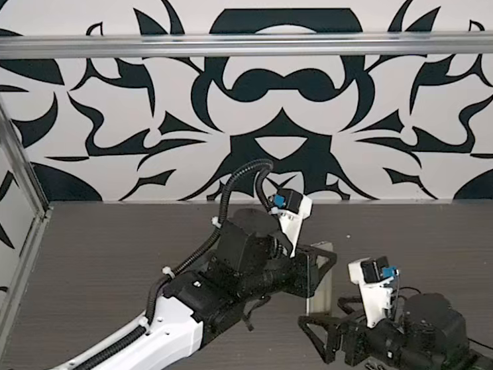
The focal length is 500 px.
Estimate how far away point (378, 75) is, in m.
1.02
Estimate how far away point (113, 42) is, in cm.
95.3
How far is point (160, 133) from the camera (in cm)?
111.8
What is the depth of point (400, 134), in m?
1.13
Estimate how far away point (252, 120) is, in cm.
109.5
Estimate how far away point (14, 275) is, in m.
1.16
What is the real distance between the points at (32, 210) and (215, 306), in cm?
86.1
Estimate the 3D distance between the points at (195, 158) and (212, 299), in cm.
66.1
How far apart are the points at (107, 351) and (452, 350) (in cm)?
39.1
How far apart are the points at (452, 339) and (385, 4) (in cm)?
64.1
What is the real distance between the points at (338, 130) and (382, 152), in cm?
12.0
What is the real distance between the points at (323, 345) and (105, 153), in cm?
72.5
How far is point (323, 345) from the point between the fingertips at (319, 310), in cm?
7.5
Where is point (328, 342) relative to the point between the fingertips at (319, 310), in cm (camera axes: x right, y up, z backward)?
0.1, -3.3, 9.3
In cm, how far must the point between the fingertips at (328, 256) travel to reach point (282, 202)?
13.9
